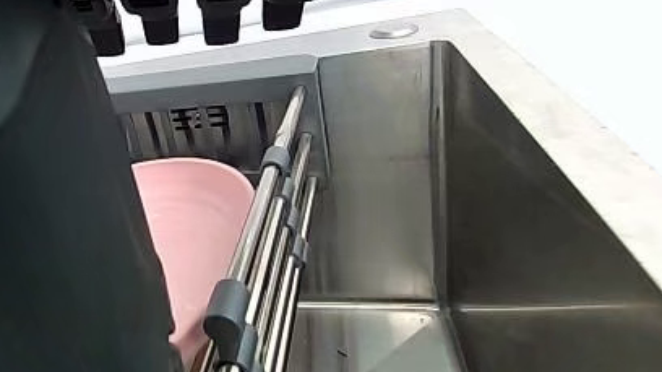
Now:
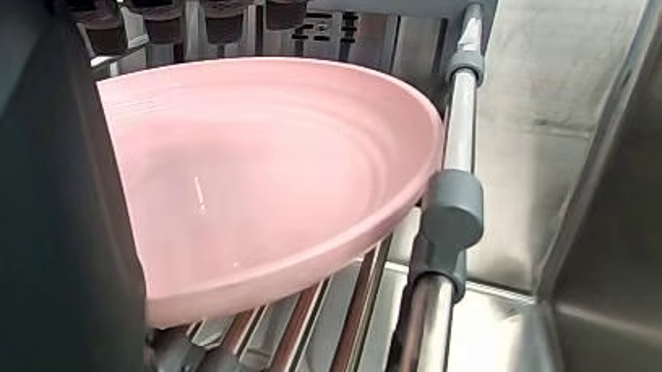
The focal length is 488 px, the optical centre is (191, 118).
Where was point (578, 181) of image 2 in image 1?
[432, 199]
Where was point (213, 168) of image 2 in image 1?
hidden
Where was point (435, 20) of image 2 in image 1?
[282, 97]
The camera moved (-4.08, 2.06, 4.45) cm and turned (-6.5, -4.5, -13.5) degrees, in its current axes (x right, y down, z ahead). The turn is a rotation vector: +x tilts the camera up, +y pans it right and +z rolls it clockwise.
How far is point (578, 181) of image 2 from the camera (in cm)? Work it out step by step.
In image 1: (432, 199)
Lens distortion: small
Corrected for the turn = (432, 199) rotated by (6.5, 4.5, 13.5) degrees = (456, 205)
Disparity in x = 456 - 578 = -122 px
Pixels from centre = 456 - 191 = 265 px
Depth = (focal length * move right - pixels from centre * move ahead) / disparity = (488 * (-4.08) - 265 * 4.45) / (-122) = (-1991.04 - 1179.25) / (-122) = -3170.29 / (-122) = 26.0 cm
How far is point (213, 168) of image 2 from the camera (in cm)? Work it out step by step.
In image 1: hidden, so can't triangulate
Depth ≈ 23.6 cm
